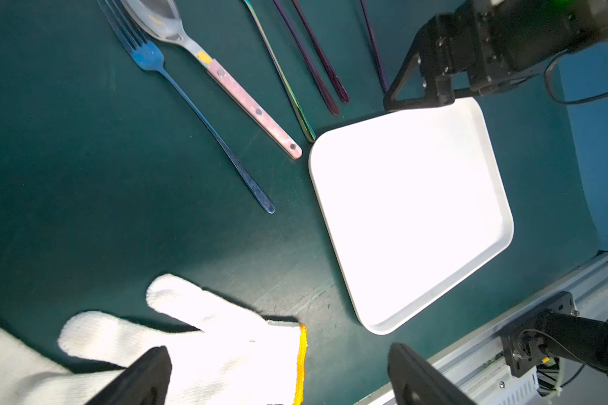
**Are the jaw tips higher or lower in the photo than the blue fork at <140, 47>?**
lower

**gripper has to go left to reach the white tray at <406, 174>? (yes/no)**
no

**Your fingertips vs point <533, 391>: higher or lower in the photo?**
higher

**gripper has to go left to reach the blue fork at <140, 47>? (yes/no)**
yes

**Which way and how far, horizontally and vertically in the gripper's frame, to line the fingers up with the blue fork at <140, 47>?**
left: 12.0 centimeters and up: 12.1 centimeters

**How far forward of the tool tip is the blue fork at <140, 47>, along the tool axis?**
about 17.4 centimeters

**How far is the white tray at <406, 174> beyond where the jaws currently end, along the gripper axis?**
about 22.2 centimeters

